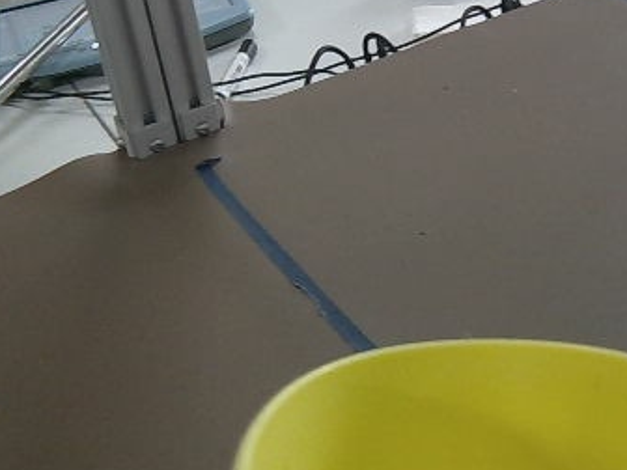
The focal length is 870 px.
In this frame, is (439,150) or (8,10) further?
(8,10)

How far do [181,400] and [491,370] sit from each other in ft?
0.947

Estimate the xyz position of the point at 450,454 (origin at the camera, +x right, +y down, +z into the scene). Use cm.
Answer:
(2.4, 3.9, 15.6)

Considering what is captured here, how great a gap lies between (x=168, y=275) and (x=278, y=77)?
42.8 centimetres

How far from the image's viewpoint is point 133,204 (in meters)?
0.567

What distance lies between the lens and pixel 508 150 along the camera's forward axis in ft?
1.815

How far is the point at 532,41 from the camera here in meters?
0.677

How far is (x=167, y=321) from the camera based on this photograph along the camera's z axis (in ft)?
1.546

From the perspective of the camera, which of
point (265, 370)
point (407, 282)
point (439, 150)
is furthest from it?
point (439, 150)

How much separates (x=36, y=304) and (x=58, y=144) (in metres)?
0.387

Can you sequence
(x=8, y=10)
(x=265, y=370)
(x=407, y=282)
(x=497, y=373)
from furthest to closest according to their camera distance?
(x=8, y=10) → (x=407, y=282) → (x=265, y=370) → (x=497, y=373)

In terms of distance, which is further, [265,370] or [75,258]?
[75,258]

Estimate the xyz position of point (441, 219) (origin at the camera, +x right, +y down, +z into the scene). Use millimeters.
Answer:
(75, -9, 505)

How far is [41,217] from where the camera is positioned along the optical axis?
0.571 m

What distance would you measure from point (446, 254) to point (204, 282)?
0.440ft

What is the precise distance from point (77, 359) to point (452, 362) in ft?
1.100

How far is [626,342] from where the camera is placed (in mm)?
403

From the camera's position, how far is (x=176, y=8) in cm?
55.5

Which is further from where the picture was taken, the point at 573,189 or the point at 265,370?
the point at 573,189

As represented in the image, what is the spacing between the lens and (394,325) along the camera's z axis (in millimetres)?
440

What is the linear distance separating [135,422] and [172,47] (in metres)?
0.254

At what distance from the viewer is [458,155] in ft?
1.825

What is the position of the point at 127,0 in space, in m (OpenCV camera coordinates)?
(-0.113, -0.143, 0.538)
